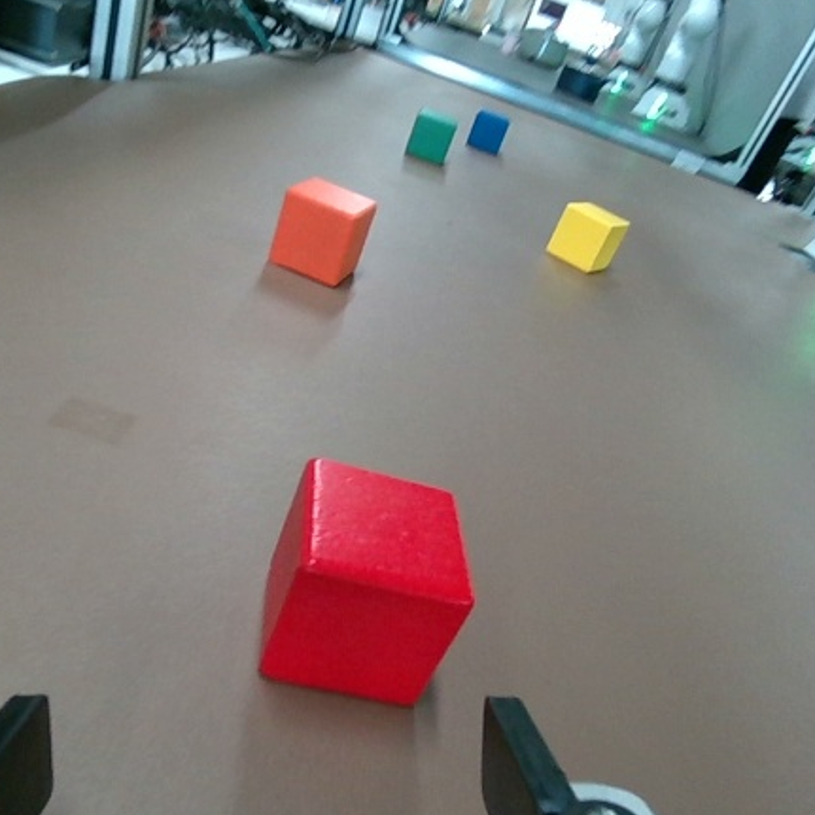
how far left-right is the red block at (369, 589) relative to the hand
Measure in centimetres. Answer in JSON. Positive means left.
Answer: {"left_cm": -2.5}
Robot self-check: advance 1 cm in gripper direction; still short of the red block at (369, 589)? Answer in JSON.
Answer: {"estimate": true}
